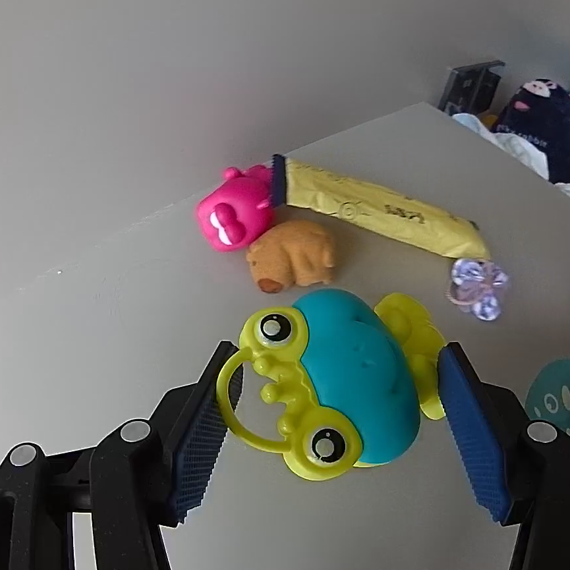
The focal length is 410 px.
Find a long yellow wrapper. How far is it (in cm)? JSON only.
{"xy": [373, 207], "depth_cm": 22.6}
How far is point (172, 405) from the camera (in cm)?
8.5
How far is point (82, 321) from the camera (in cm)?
17.5
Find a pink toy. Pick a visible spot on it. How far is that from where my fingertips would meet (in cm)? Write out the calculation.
Where the fingertips would meet: pixel (341, 367), depth ≈ 13.1 cm
Pink toy: pixel (234, 213), depth ≈ 20.3 cm
Ahead = object depth - fingertip depth = 20.3 - 13.1 = 7.2 cm
Right of the fingertips ≈ -5.5 cm
Down from the fingertips ≈ -5.9 cm
Straight-line distance = √(ahead² + right² + down²) = √(7.2² + (-5.5)² + (-5.9)²) = 10.8 cm
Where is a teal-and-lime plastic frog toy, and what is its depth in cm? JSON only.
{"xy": [352, 371], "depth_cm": 10.2}
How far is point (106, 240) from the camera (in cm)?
21.0
